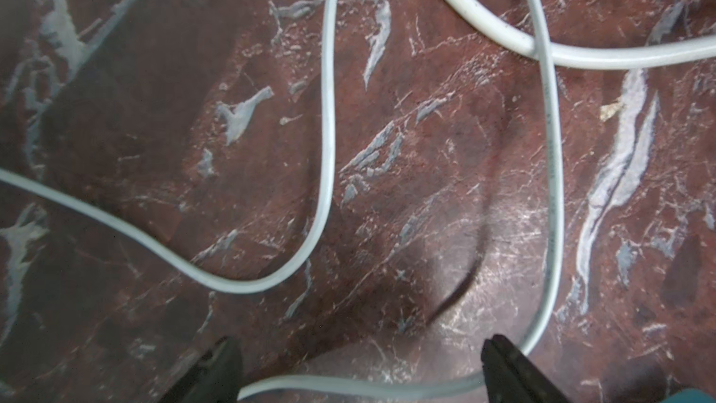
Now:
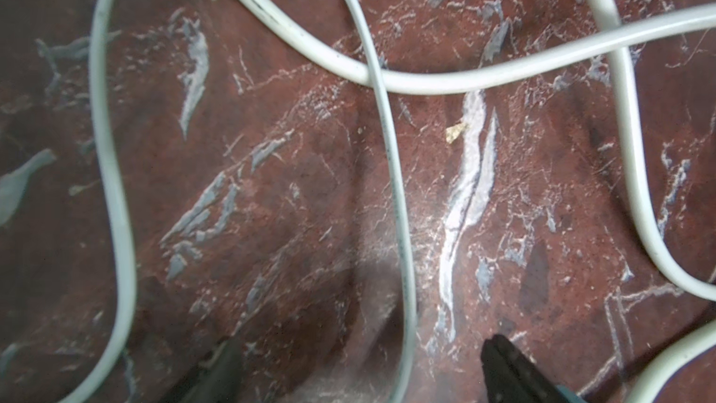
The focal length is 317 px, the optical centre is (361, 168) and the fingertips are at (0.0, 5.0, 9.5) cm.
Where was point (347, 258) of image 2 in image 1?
[490, 214]
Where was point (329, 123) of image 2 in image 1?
[487, 89]
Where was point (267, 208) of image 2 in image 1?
[425, 158]
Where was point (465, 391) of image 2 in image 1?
[591, 366]
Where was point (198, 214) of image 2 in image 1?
[369, 153]
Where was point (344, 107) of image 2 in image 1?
[502, 75]
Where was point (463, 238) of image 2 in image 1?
[607, 217]
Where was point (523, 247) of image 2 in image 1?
[672, 238]
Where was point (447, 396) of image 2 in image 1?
[572, 365]
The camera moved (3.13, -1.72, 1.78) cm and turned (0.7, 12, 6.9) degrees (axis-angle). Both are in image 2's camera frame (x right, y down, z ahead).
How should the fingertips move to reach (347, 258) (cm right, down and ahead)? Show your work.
Match in image 1: (490, 214)
Lens distortion: small
Without the rotation = (490, 214) rotated by (-0.7, -12, -6.9) degrees = (422, 204)
Shift in x = 422 − 347 = 75 px
Pixels from centre = 422 − 361 = 61 px
Depth = (focal length × move right − pixels from centre × move ahead) ÷ shift = (317 × 3.13 − 61 × 1.78) ÷ 75 = (992.21 − 108.58) ÷ 75 = 883.63 ÷ 75 = 11.8 cm
Right of the camera ≈ -0.5 cm
Down from the camera ≈ 3.1 cm
Offset = (right, down, depth) − fingertips = (-0.5, 3.1, 11.8) − (0.0, 5.0, 9.5) = (-0.5, -1.9, 2.3) cm
Is that point where the fingertips would close? no
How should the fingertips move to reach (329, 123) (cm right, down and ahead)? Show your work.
Match in image 1: (487, 89)
Lens distortion: small
Without the rotation = (487, 89) rotated by (-0.7, -12, -6.9) degrees = (406, 87)
Shift in x = 406 − 329 = 77 px
Pixels from centre = 406 − 361 = 45 px
Depth = (focal length × move right − pixels from centre × move ahead) ÷ shift = (317 × 3.13 − 45 × 1.78) ÷ 77 = (992.21 − 80.1) ÷ 77 = 912.11 ÷ 77 = 11.8 cm
Right of the camera = (x − centre x) × depth ÷ focal length = (329 − 361) × 11.8 ÷ 317 = -1.2 cm
Down from the camera = (y − centre y) × depth ÷ focal length = (123 − 168) × 11.8 ÷ 317 = -1.7 cm
Offset = (right, down, depth) − fingertips = (-1.2, -1.7, 11.8) − (0.0, 5.0, 9.5) = (-1.2, -6.7, 2.3) cm
Is that point where the fingertips would close? no
